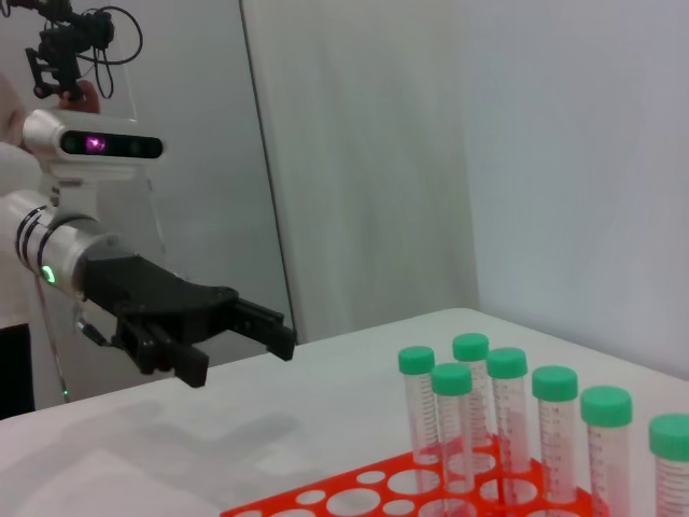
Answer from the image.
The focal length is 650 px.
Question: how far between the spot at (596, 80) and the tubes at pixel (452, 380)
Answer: ~39.7 cm

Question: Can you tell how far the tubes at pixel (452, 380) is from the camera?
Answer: ~33.3 cm

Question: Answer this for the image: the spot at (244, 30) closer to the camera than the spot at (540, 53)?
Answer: no

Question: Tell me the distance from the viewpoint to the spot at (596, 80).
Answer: ~60.8 cm

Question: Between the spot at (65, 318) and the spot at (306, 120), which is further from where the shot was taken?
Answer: the spot at (65, 318)

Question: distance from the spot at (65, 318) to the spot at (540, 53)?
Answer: ~164.7 cm

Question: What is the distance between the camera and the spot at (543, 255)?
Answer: ~74.3 cm

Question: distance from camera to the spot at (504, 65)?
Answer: ~72.4 cm

